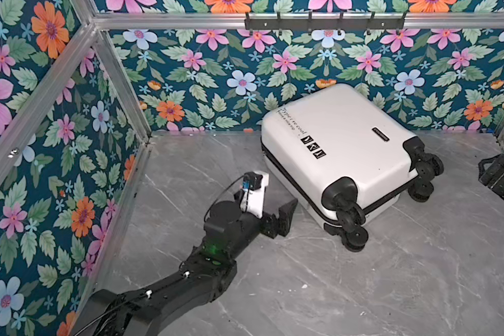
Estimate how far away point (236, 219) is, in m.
0.667
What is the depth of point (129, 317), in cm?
47.6
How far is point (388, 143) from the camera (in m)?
0.923
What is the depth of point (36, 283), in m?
0.796
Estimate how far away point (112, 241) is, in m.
1.023
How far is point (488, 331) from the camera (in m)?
0.838
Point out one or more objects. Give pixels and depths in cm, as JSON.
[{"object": "white hard-shell suitcase", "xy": [340, 150], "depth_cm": 90.1}]
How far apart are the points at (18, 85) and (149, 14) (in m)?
0.350
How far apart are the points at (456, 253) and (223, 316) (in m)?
0.596
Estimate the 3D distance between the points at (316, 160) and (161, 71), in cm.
54.0
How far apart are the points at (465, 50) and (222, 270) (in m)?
0.861
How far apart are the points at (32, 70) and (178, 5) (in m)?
0.357
